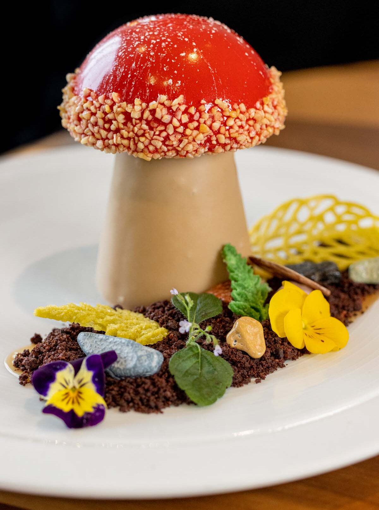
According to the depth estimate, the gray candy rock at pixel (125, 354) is 0.246 m from the camera.
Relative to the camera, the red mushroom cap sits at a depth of 0.270 m.
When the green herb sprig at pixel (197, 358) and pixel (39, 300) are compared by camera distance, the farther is pixel (39, 300).
